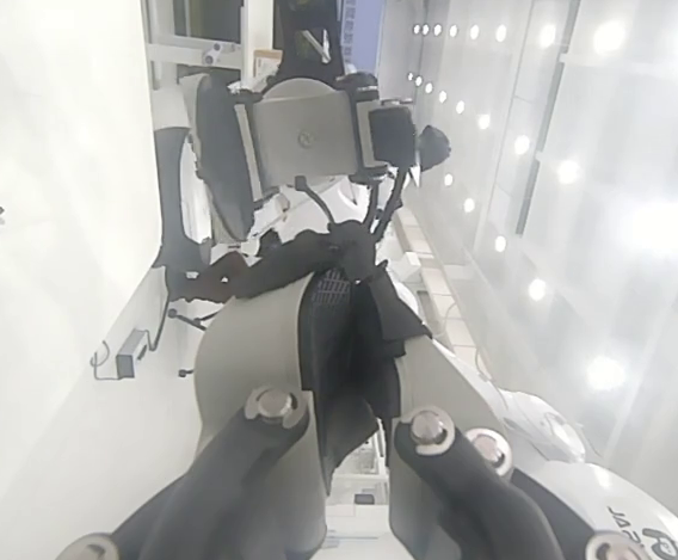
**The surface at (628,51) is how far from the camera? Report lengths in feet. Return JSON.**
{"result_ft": 17.9}

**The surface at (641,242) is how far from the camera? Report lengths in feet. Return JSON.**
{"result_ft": 16.9}

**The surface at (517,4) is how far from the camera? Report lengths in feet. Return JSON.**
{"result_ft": 21.8}

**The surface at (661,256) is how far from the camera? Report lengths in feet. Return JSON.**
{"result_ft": 16.3}

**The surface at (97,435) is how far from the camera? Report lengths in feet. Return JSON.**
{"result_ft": 8.0}

